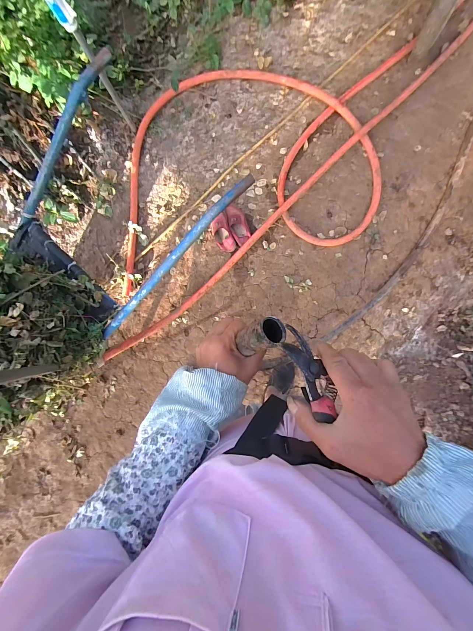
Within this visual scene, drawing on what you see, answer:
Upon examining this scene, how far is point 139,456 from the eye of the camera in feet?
1.082

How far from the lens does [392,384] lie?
0.267 m

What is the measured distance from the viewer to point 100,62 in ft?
2.811

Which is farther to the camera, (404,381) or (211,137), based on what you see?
(211,137)

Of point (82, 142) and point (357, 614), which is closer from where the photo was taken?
point (357, 614)

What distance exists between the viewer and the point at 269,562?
201mm

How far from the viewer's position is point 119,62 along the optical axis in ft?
4.071

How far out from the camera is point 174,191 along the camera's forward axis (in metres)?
1.303

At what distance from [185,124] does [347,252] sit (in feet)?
3.262

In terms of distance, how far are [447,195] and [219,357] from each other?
140.4 cm

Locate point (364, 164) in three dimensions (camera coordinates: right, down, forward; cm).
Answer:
(58.7, -68.8, 122.1)

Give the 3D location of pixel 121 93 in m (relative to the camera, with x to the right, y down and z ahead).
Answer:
(-0.556, -1.070, 1.288)

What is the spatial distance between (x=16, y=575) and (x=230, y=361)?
28.1 centimetres

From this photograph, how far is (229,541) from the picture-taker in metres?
0.217

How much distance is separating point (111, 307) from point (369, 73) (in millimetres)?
1566

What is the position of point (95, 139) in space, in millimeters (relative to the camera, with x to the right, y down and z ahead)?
(-657, -818, 1244)

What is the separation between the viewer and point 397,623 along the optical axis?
157 millimetres

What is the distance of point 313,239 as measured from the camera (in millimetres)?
1215

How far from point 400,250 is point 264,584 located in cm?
131.9

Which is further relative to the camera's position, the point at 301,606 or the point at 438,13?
the point at 438,13

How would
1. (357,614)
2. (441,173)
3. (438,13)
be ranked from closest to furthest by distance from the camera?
(357,614)
(438,13)
(441,173)

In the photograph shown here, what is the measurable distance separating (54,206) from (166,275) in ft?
1.982

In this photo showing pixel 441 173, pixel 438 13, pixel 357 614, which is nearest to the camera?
pixel 357 614
